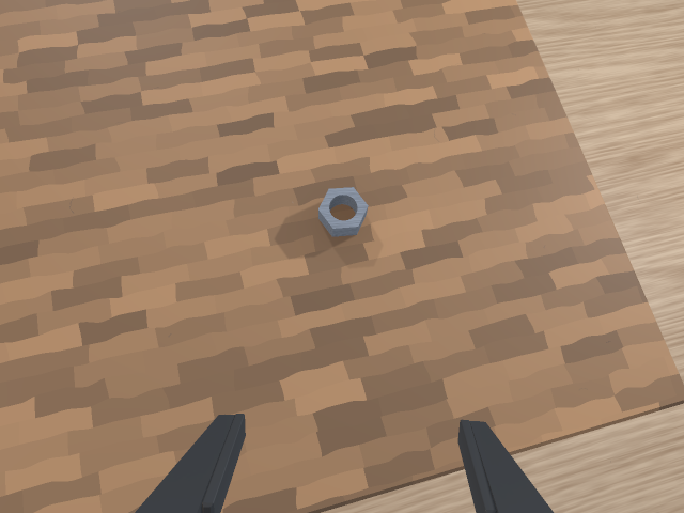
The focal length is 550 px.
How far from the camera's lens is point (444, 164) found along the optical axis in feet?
1.164

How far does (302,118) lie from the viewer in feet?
1.185

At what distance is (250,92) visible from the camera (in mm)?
366

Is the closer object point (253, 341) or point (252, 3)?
point (253, 341)

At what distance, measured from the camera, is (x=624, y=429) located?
928mm

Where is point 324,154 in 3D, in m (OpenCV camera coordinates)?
(-0.011, -0.065, 0.353)

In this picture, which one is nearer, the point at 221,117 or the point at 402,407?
the point at 402,407

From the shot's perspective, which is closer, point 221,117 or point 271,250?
point 271,250

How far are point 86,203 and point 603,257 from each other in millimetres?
316

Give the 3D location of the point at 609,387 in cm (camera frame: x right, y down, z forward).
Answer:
(15.4, 7.5, 31.1)

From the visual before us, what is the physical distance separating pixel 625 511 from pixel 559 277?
0.760m

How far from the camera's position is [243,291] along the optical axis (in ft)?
1.054

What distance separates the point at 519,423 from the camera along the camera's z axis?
30.3 centimetres

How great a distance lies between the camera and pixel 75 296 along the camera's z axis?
316 mm

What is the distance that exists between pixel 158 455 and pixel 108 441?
2.7 centimetres

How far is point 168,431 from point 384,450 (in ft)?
0.375

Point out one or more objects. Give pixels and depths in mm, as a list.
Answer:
- nut (345, 199): 335 mm

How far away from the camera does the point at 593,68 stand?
1.178 meters
